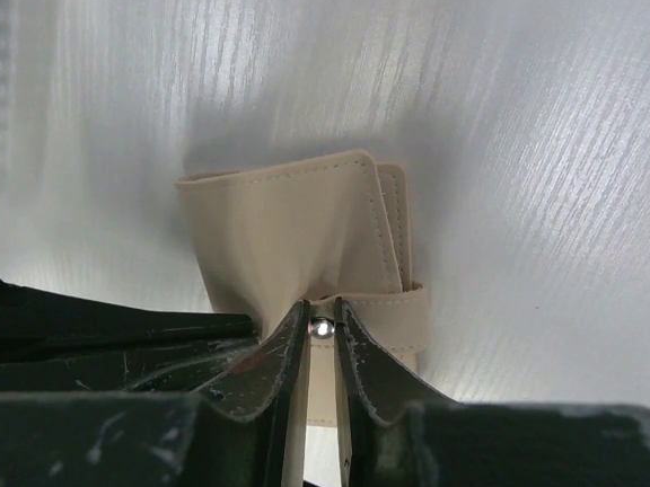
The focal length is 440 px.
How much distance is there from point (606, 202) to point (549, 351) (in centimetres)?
5.4

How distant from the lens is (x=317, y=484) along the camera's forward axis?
211 mm

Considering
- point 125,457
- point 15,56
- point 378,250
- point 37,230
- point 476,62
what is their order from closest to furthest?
point 125,457
point 476,62
point 378,250
point 15,56
point 37,230

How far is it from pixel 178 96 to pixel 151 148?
0.024 m

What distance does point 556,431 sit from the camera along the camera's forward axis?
0.104 ft

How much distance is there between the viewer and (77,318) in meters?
0.120

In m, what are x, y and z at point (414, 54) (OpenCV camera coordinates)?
(0.026, -0.054, 0.125)

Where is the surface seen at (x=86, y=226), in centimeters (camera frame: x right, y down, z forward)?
(-10.2, -0.7, 19.0)

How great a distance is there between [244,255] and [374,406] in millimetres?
97

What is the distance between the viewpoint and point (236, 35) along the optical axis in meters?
0.139

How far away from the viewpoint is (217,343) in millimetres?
150

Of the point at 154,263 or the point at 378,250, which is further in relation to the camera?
the point at 154,263

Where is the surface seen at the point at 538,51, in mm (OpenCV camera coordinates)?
(57, -51, 116)

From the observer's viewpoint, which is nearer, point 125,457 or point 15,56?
point 125,457

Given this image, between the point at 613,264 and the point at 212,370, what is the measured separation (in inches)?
5.14

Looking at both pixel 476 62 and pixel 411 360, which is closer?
pixel 476 62

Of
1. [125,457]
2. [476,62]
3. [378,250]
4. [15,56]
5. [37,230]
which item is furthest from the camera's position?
[37,230]

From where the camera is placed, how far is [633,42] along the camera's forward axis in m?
0.109

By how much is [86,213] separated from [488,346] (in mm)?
169

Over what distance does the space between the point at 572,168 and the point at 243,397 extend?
0.359 ft

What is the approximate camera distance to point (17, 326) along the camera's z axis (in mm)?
107

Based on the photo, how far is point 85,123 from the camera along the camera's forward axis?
0.169 m

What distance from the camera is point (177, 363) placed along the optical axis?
13.6 centimetres
